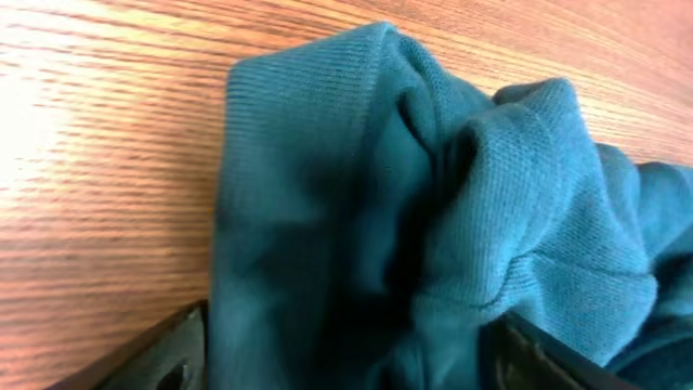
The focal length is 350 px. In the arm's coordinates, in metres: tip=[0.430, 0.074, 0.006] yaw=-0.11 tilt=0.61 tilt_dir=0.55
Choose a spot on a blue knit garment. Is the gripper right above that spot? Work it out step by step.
Blue knit garment: pixel (429, 207)
Where the gripper would land: (339, 316)
Gap right in the picture ≈ 0.018 m
Gap up in the picture ≈ 0.031 m
Picture right, in the arm's axes = (cos(yaw), sin(yaw)) = (cos(-0.11), sin(-0.11)) = (0.994, -0.110)
Picture up, in the arm's axes = (-sin(yaw), cos(yaw)) = (0.110, 0.994)
Move = gap right · picture right + gap up · picture up = 0.018 · (0.994, -0.110) + 0.031 · (0.110, 0.994) = (0.021, 0.029) m
Goal = tip + move = (0.430, 0.074) + (0.021, 0.029) = (0.451, 0.103) m
Length of the move = √(0.021² + 0.029²) = 0.036 m
Lined up (within 0.02 m)? 0.036 ≥ 0.02, so no
